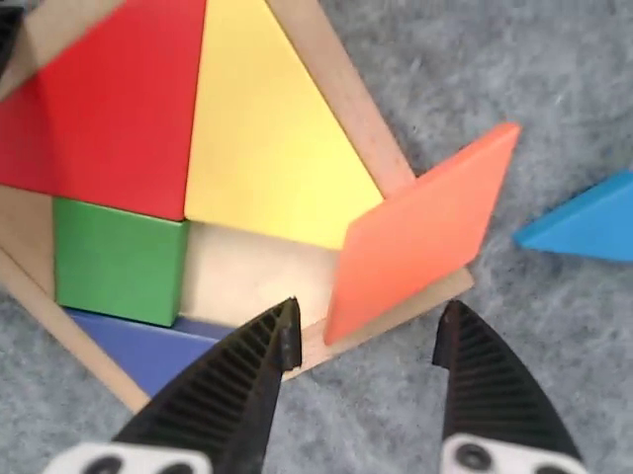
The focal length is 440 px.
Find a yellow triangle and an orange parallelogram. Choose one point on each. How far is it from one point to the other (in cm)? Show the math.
Yellow triangle: at (268, 128), depth: about 13.1 cm
Orange parallelogram: at (414, 231), depth: about 13.9 cm
Gap across the image: about 5.4 cm
Depth gap = 13.9 - 13.1 = 0.8 cm
Straight-line distance = sqrt(gap across the image^2 + depth gap^2) = sqrt(5.4^2 + 0.8^2) = 5.5 cm
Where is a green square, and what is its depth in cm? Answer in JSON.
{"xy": [114, 257], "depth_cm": 14.8}
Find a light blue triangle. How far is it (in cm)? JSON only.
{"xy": [584, 216], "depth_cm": 13.6}
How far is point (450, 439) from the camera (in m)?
0.076
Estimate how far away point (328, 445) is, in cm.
18.0
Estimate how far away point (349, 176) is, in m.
0.136
